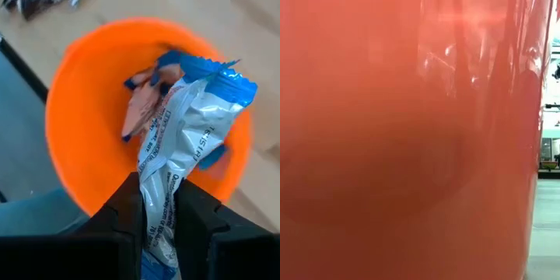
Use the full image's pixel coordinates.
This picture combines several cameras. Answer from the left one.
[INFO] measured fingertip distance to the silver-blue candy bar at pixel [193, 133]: 1.3 inches
